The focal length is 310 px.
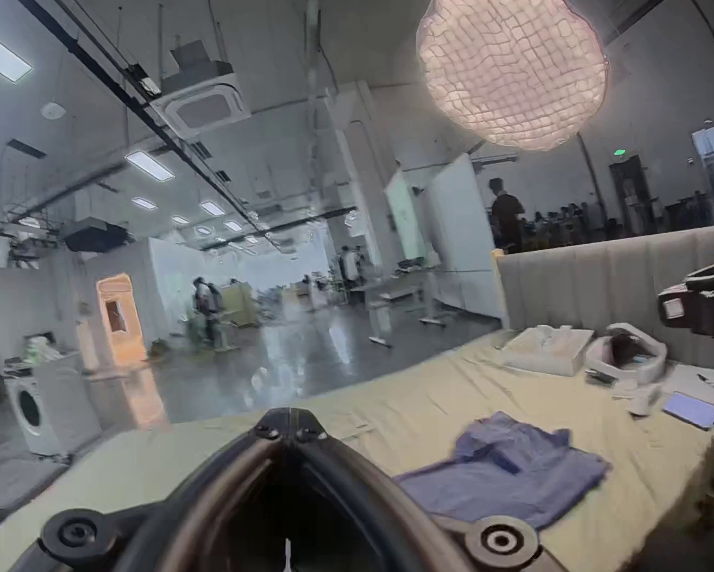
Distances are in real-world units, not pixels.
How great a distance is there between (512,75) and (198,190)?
7.665 m

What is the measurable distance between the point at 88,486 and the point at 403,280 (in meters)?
3.537

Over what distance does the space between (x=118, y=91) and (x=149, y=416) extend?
3710mm

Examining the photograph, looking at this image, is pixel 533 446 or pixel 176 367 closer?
pixel 533 446

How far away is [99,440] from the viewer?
1.841 meters

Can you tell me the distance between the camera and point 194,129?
10.755 feet

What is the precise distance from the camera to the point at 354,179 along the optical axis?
637.9cm

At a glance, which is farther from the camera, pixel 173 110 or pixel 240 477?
pixel 173 110

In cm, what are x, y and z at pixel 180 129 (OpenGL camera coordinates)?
(-217.8, 202.0, -314.1)

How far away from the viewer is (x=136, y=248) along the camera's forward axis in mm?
6098

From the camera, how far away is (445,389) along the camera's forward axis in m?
1.035

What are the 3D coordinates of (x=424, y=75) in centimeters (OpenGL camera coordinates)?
(35.4, 96.3, -121.3)

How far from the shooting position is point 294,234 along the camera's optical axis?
24.012ft

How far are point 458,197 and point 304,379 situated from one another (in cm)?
261.6

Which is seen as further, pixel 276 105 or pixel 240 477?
pixel 276 105

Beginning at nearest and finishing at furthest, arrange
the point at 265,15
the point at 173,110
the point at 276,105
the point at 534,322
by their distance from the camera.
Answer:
1. the point at 534,322
2. the point at 173,110
3. the point at 265,15
4. the point at 276,105

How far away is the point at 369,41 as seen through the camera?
4.770 meters

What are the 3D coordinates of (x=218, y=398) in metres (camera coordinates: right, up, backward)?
(-1.424, -1.215, -2.888)

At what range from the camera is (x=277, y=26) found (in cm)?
382.2

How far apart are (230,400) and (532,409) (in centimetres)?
284.9

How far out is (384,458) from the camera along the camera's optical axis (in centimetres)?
71.6

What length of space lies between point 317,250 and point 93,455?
22.369 feet

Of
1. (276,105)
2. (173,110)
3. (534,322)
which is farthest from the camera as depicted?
(276,105)
